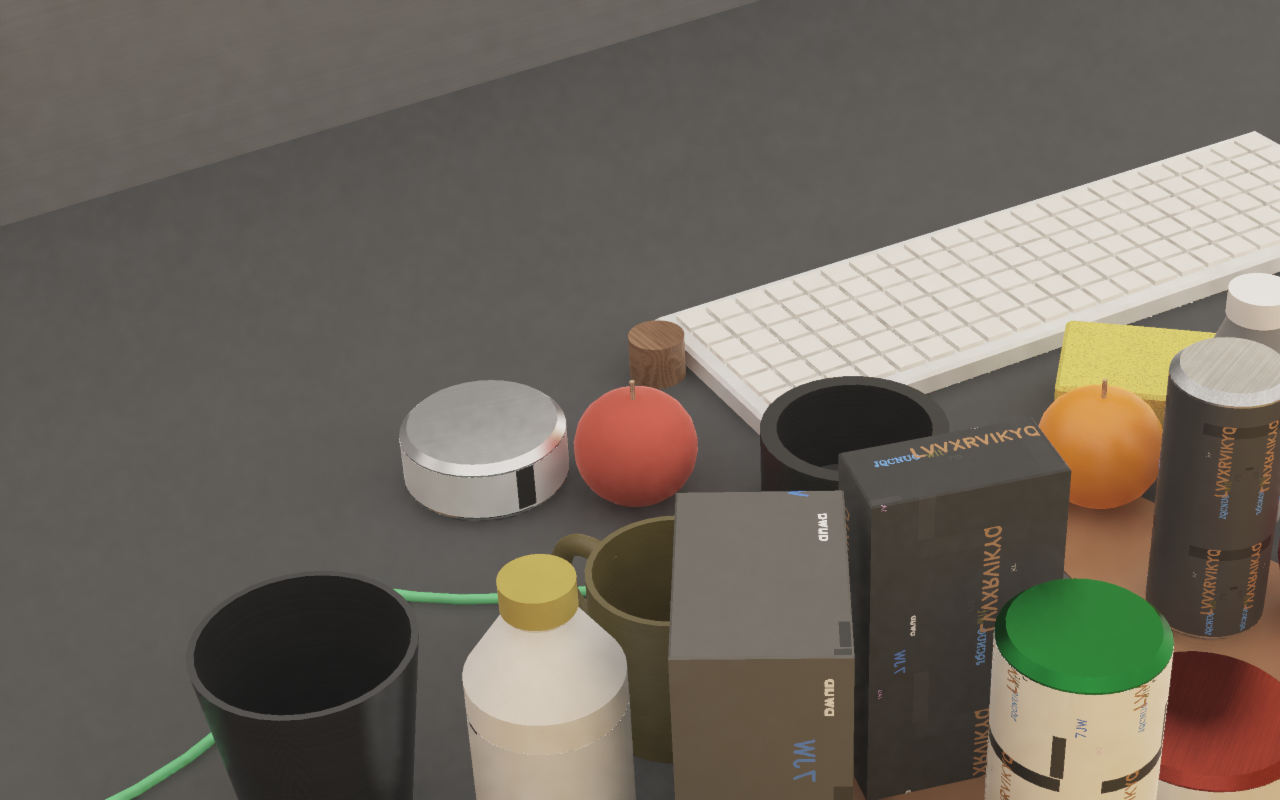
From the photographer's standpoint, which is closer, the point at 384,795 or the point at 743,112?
the point at 384,795

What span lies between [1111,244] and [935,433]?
26.8cm

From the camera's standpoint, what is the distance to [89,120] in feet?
4.50

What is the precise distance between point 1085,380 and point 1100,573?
0.380 feet

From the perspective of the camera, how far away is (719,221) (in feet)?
4.38

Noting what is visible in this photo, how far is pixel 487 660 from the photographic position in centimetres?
81.5

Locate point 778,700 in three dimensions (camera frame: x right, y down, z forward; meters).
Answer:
(0.049, 0.106, 0.764)

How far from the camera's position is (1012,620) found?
2.660 ft

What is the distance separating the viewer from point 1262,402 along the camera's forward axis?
2.983 ft

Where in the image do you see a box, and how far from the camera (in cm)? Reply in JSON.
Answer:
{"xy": [761, 647], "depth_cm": 75.8}

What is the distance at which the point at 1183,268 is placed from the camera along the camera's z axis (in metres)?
1.23

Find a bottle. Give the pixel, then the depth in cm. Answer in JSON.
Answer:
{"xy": [547, 694], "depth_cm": 80.4}

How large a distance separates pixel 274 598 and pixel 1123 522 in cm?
42.5

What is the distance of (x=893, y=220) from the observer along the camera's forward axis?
1.33 m

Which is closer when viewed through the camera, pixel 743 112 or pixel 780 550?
pixel 780 550

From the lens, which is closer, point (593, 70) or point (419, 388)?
point (419, 388)

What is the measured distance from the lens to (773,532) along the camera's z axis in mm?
813

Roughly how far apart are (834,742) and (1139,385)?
15.27 inches

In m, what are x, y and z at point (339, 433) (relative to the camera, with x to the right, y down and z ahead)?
(-0.161, 0.018, 1.158)
